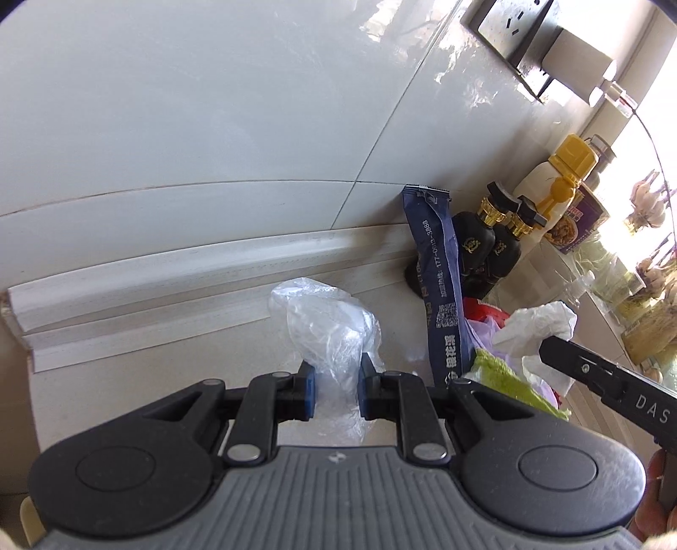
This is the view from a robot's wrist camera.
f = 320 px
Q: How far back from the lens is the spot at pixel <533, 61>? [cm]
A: 17.6 centimetres, roughly.
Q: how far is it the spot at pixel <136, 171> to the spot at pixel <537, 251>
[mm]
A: About 479 millimetres apart.
